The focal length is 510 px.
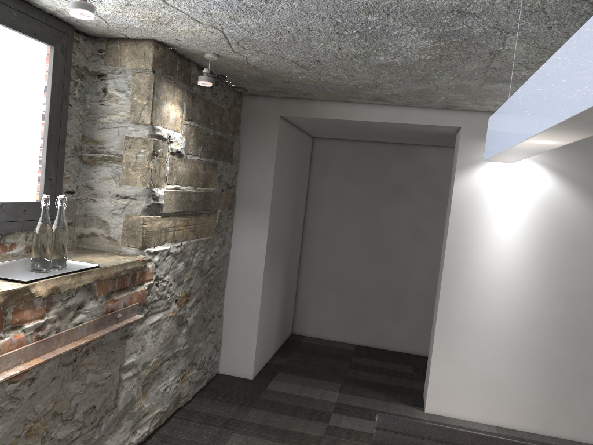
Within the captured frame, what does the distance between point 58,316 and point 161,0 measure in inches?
50.0

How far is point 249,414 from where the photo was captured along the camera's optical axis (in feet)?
11.0

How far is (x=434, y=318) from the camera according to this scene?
3.82 m

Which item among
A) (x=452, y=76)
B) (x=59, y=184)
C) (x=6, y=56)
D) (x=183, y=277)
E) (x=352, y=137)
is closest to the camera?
(x=6, y=56)

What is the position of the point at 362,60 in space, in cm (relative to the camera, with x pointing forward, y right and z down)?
(250, 32, -79)

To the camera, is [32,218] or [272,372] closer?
[32,218]

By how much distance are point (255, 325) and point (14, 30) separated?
8.34ft

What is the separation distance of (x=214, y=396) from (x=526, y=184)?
8.46ft

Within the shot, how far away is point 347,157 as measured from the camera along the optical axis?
507 cm

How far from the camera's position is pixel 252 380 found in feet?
12.9

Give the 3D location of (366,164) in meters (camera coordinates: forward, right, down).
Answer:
(5.03, 0.68, -0.57)

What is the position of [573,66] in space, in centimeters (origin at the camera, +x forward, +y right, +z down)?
(65, 35, -20)

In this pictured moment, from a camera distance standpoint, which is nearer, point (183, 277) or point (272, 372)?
point (183, 277)

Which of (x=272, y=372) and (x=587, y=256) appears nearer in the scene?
(x=587, y=256)

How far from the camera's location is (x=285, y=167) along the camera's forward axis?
4.15 m

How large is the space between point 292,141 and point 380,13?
248cm

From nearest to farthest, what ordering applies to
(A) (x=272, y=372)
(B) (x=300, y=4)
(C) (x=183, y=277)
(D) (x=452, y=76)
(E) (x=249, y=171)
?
(B) (x=300, y=4) < (D) (x=452, y=76) < (C) (x=183, y=277) < (E) (x=249, y=171) < (A) (x=272, y=372)

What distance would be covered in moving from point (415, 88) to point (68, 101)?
1875 millimetres

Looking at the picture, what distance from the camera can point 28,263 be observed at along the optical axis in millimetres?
2124

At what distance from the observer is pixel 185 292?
318 centimetres

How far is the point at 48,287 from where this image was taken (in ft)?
6.21

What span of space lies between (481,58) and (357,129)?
197 cm

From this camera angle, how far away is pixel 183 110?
9.42 ft
